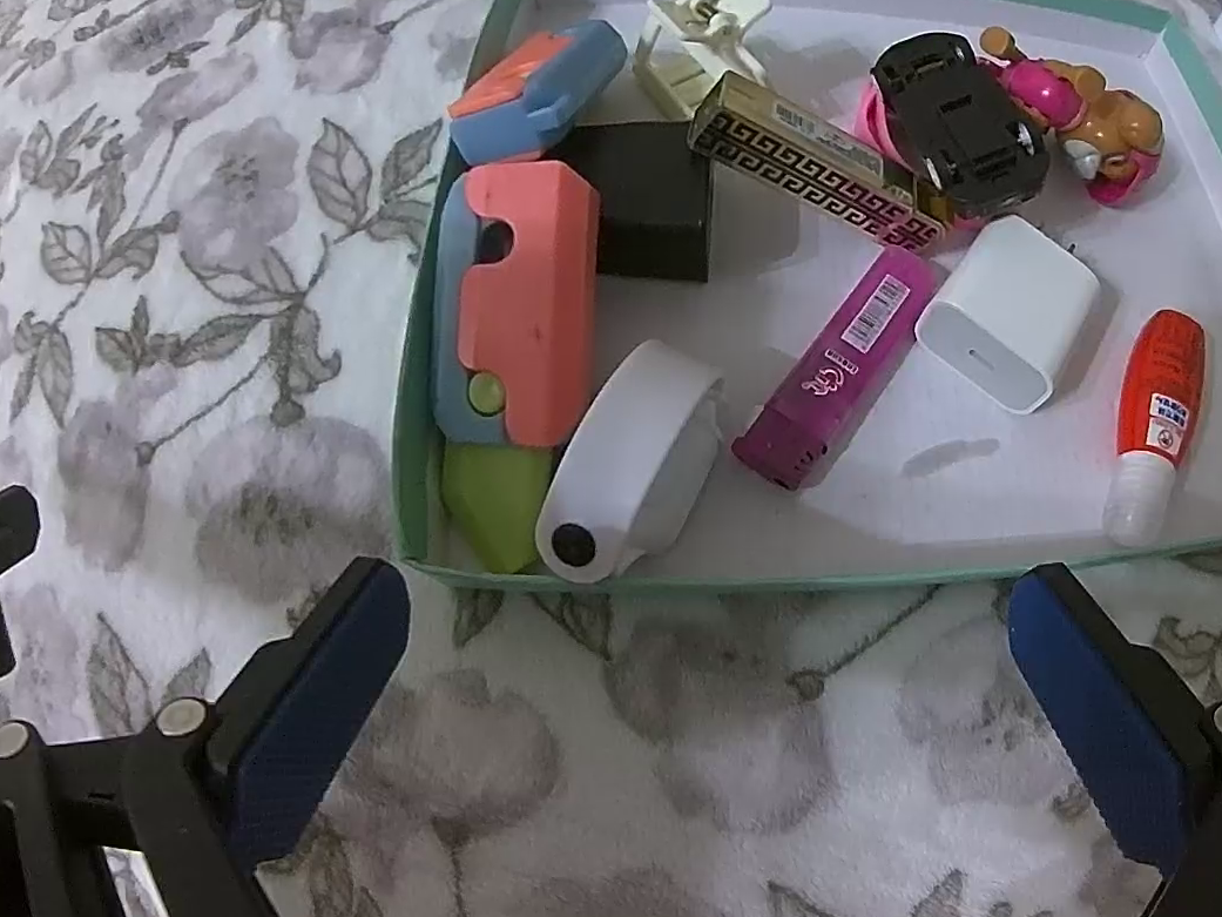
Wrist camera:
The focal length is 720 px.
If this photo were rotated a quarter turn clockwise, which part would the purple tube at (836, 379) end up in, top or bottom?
Bottom
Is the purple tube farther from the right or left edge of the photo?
Left
